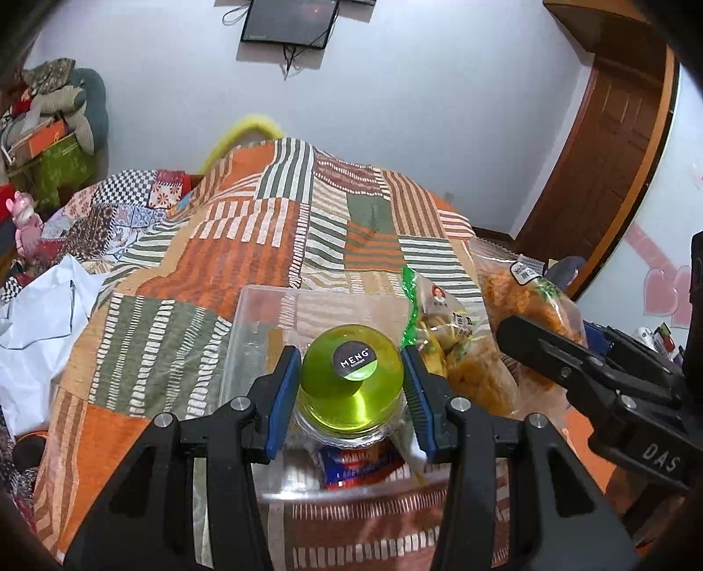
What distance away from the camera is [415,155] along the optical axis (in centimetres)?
145.8

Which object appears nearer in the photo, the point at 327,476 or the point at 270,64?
the point at 327,476

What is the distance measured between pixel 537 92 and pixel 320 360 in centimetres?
216.1

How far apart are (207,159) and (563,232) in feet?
7.866

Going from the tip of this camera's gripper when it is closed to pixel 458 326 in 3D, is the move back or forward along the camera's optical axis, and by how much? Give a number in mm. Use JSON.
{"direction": "forward", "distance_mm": 76}

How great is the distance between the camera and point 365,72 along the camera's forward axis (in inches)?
41.17

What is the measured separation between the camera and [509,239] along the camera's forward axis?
2098mm

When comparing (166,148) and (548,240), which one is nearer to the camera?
(166,148)

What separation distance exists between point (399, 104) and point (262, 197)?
118.6cm

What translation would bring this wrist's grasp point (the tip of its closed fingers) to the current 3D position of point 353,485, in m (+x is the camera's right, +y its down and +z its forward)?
(0.001, 0.090, 0.002)

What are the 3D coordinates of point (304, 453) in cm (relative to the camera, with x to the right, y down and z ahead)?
(-3.7, 13.1, 17.6)

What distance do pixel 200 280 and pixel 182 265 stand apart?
0.158ft

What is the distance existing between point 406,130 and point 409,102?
0.577ft

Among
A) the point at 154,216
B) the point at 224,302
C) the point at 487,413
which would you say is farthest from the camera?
the point at 154,216

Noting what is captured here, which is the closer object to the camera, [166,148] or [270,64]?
[270,64]

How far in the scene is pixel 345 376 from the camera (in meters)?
0.091

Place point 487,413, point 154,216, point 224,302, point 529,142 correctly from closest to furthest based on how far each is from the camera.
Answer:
point 487,413 < point 224,302 < point 154,216 < point 529,142

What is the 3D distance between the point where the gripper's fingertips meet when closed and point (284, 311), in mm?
98

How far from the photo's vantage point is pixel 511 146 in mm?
1486

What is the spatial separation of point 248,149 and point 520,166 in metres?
1.931

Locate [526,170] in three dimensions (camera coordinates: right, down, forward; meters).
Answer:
(1.361, -0.885, 1.654)

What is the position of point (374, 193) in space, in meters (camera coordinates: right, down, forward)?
(0.052, -0.206, 0.595)

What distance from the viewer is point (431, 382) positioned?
8.7 cm

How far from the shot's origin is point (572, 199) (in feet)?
4.695

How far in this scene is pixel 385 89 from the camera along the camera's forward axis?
44.56 inches

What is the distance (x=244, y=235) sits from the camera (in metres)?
0.385

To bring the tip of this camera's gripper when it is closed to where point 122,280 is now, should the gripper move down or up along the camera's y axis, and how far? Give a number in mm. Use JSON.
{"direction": "up", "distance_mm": 39}
